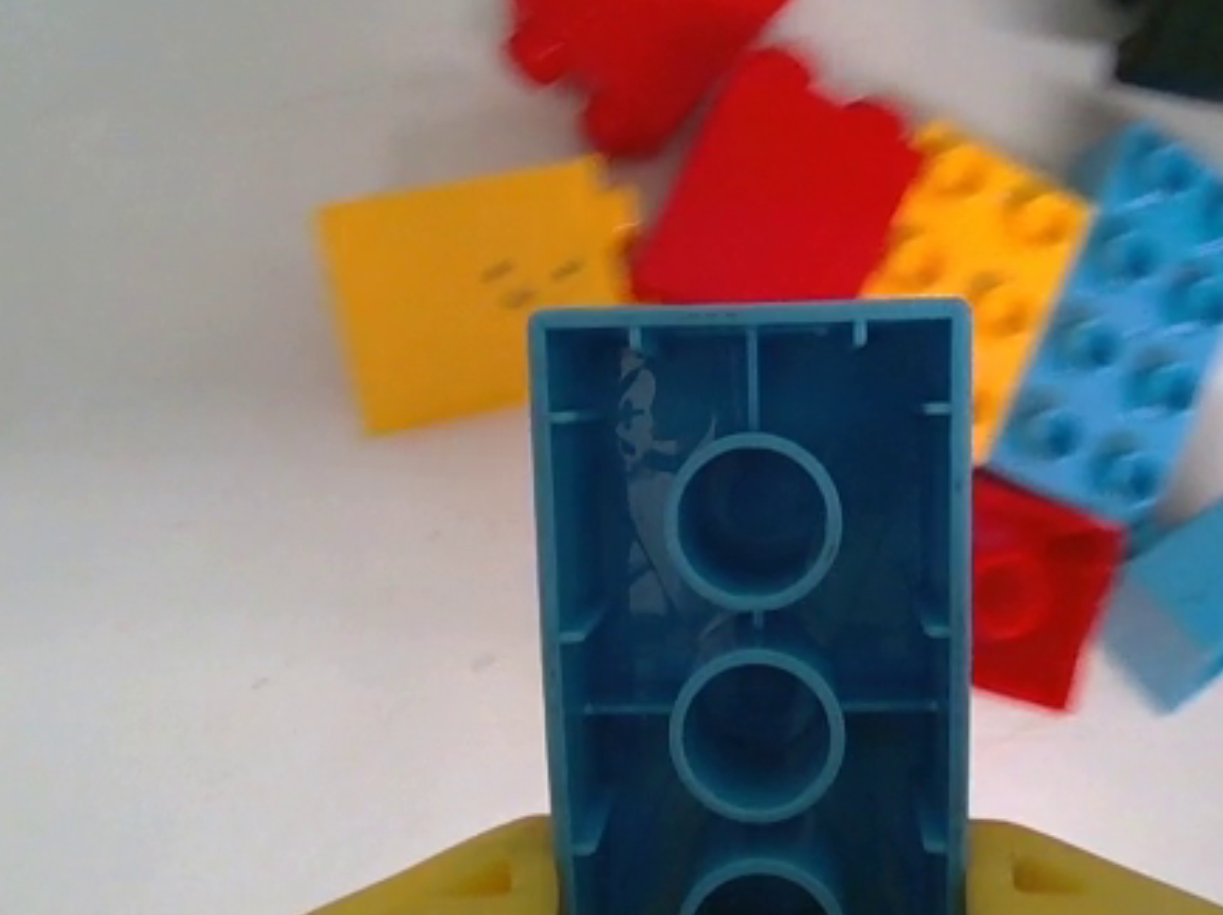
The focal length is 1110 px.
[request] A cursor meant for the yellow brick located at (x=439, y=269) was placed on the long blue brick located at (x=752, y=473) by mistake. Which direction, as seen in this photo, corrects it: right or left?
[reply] left
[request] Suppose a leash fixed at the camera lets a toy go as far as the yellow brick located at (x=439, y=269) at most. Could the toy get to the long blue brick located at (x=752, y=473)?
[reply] yes
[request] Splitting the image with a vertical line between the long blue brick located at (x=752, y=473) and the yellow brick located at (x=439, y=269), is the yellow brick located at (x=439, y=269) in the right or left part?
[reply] left
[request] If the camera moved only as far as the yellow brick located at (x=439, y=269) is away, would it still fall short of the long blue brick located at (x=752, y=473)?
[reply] no
